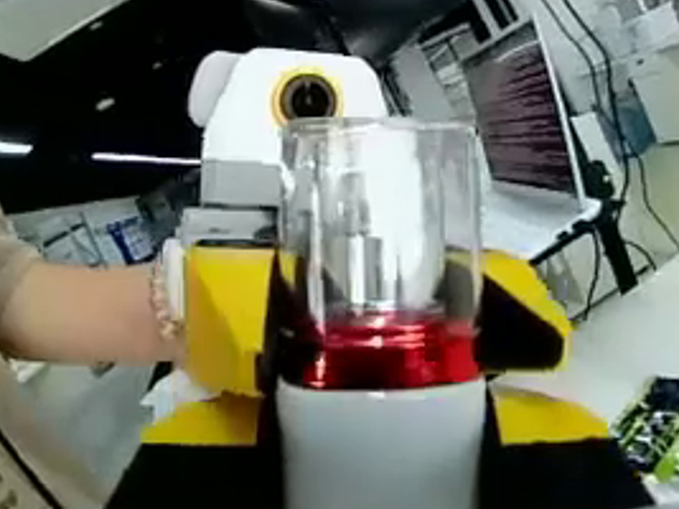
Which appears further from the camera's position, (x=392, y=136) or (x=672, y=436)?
(x=672, y=436)

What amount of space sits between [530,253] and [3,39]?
3050 mm

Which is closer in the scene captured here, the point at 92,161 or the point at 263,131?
the point at 263,131

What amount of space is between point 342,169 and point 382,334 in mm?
28

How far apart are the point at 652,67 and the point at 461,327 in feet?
12.490

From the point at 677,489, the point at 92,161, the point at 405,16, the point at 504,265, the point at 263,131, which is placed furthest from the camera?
the point at 92,161

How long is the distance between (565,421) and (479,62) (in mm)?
782

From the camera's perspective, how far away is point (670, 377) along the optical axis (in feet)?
1.420

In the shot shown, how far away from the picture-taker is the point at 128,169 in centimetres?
513.9

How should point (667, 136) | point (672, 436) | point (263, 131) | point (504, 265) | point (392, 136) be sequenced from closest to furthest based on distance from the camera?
point (392, 136) → point (504, 265) → point (263, 131) → point (672, 436) → point (667, 136)

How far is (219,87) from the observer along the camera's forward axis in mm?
217

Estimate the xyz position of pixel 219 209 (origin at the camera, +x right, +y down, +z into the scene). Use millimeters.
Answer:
(-46, -16, 204)

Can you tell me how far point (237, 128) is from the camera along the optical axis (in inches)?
7.78

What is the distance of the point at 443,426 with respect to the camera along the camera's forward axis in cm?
9.1

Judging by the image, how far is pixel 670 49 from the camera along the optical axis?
2842 mm

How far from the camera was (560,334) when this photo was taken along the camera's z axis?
10.6cm

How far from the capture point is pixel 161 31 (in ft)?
12.635

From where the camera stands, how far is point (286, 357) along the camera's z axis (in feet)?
0.319

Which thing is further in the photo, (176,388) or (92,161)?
(92,161)

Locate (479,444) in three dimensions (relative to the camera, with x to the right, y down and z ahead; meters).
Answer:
(0.026, 0.037, 0.096)

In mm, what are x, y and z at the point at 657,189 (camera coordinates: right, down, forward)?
(1863, -318, 2736)

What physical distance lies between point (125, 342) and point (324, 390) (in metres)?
0.296

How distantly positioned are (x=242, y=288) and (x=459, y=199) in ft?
0.149
